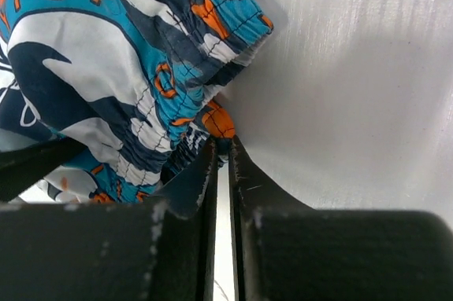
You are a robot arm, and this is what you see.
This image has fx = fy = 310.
What's the range from the camera to the printed shorts seen at column 111, row 66?
147mm

In the photo, does the printed shorts seen at column 111, row 66 appear to the left of the hand? Reply YES or NO.
YES

